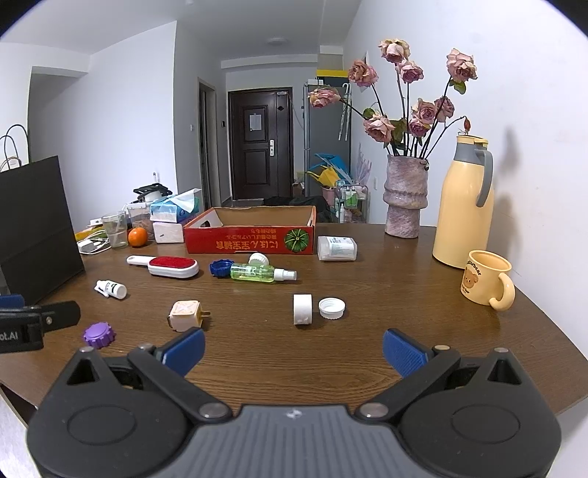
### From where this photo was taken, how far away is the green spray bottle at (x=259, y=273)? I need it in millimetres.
~514 millimetres

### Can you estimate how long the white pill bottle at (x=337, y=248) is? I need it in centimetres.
~8.9 centimetres

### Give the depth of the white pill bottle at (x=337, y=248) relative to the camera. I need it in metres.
~0.593 metres

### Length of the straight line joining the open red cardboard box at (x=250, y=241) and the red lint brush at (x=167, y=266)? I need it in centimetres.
~20.4 centimetres

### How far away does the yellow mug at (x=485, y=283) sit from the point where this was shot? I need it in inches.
~16.1 inches

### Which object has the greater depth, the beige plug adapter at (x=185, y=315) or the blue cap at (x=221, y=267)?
The blue cap

